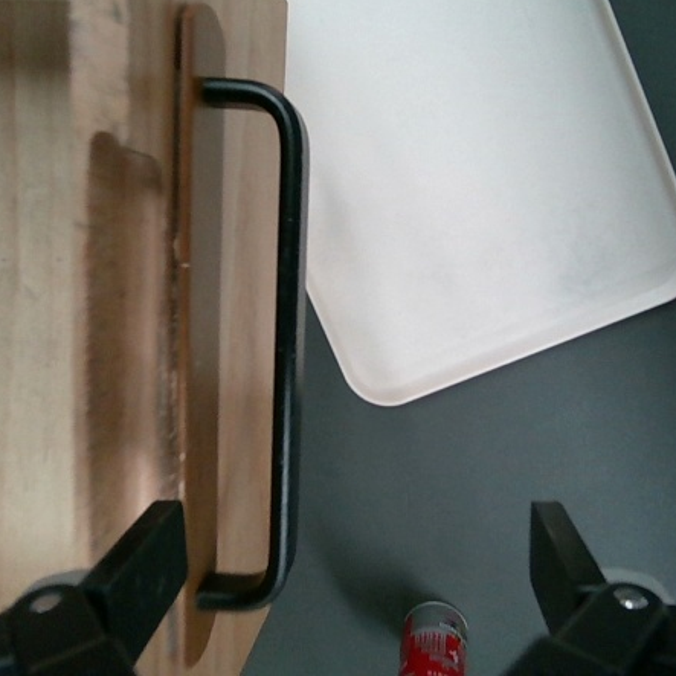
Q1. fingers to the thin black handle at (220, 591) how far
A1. 5.6 centimetres

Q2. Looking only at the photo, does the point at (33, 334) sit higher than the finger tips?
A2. yes

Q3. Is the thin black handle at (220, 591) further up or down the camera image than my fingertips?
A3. down

